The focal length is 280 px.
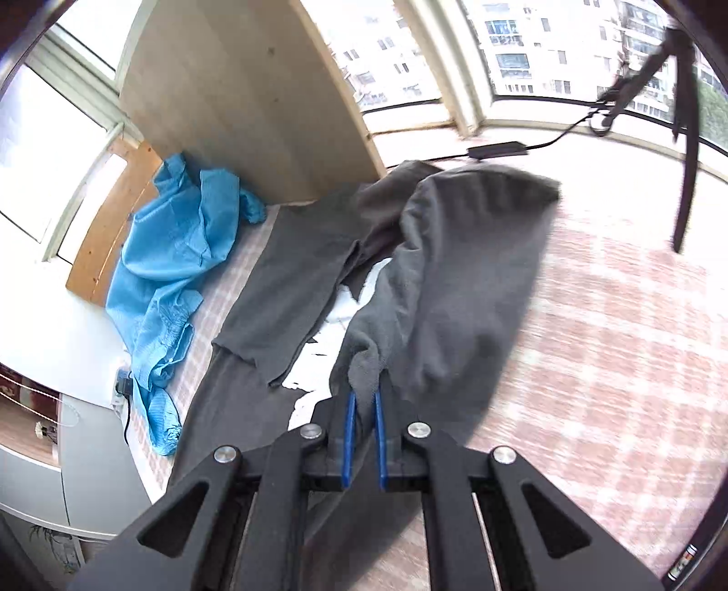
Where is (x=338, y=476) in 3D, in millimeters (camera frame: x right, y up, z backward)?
(-7, -47, -64)

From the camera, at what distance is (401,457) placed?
0.227 ft

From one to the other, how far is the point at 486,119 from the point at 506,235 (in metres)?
0.183

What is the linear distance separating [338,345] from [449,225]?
5.67 inches

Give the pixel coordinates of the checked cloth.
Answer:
[613, 341]

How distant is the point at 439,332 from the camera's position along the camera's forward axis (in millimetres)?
184

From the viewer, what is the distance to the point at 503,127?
0.852 feet

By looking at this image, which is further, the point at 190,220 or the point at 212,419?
the point at 190,220

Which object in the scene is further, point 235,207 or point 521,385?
point 235,207

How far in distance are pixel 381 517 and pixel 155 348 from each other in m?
0.455

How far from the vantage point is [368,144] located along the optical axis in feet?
0.822

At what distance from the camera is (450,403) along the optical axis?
174 mm

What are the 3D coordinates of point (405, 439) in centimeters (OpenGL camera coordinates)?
(1.2, -3.9, -7.2)

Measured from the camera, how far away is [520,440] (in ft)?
0.505

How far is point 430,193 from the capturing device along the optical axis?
0.217m

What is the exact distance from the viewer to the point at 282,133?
0.919 ft

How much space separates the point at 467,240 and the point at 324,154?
0.621 feet

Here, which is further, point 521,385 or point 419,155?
point 419,155
